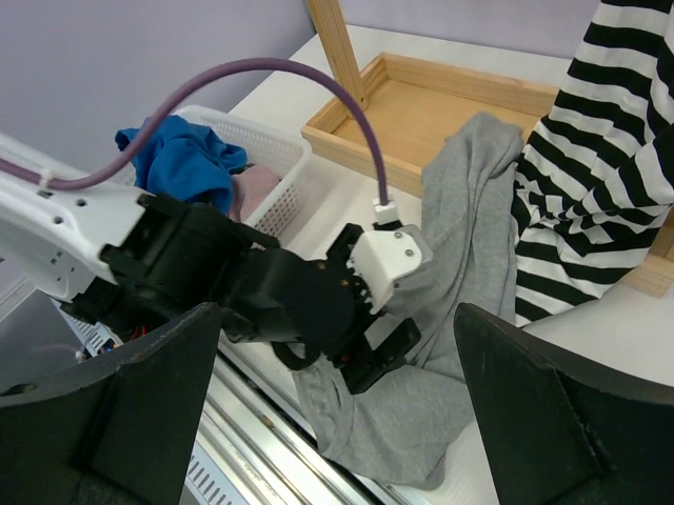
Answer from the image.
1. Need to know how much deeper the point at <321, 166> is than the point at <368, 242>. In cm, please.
Roughly 38.3 cm
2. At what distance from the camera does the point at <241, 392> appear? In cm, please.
Roughly 53.6 cm
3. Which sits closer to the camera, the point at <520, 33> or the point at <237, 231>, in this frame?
The point at <237, 231>
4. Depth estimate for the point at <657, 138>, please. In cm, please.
Roughly 27.7 cm
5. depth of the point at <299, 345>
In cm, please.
Roughly 32.9 cm
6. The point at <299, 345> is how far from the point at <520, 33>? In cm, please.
Roughly 71.4 cm
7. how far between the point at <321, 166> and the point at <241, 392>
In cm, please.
Roughly 39.9 cm
